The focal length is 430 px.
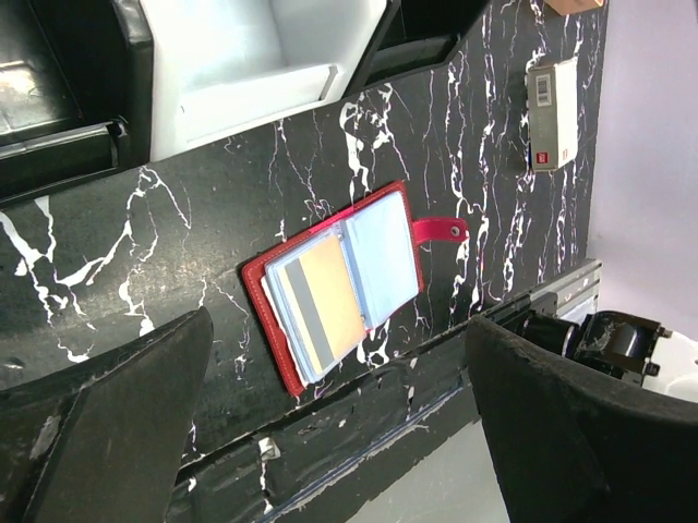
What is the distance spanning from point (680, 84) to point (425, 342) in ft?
1.78

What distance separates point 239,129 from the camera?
21.2 centimetres

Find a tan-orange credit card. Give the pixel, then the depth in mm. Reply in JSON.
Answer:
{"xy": [320, 300], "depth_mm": 294}

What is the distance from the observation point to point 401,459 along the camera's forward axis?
1.355 ft

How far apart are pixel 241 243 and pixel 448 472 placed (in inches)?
15.22

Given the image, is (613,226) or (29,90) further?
(613,226)

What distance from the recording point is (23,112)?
0.18m

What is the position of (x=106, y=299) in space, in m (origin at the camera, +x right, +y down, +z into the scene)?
(-0.118, 0.017, 0.213)

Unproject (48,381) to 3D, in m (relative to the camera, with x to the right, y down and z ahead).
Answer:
(-0.057, 0.023, 0.082)

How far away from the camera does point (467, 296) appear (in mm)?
455

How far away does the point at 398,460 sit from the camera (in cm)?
40.9

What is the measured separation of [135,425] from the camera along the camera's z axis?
9.5cm

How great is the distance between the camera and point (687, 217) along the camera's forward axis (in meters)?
0.63

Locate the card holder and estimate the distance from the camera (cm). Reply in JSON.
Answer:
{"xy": [285, 349], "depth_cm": 28.8}

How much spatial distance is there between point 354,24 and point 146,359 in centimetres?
19.0

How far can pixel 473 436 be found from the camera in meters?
0.52

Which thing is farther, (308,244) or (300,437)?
(300,437)

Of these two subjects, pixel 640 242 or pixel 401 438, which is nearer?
pixel 401 438

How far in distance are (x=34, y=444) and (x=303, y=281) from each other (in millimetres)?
221
